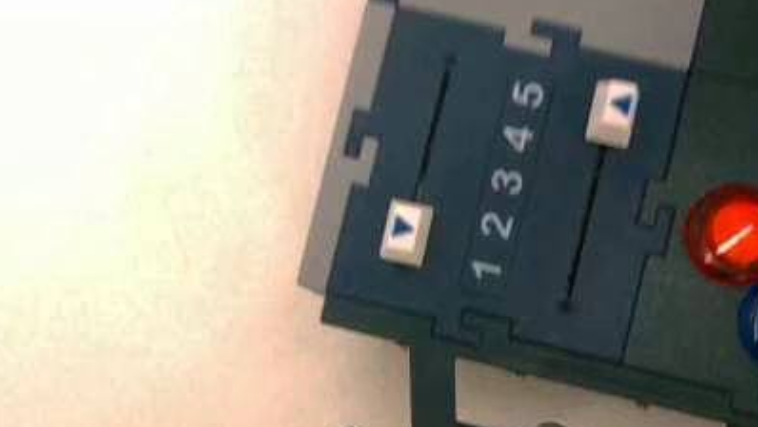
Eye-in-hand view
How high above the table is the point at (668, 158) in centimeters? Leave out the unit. 8.6
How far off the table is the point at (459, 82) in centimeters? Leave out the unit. 8.6
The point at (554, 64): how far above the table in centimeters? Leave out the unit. 8.6
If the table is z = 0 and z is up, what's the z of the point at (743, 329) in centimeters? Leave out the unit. 8.9
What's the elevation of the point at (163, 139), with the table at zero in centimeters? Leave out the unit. 0.0
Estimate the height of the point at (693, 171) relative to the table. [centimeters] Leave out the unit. 8.7
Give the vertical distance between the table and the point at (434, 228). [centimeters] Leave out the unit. 8.7
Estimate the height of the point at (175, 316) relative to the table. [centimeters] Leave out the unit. 0.0
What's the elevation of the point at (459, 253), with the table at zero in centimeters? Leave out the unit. 8.7
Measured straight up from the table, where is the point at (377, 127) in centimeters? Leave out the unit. 8.7
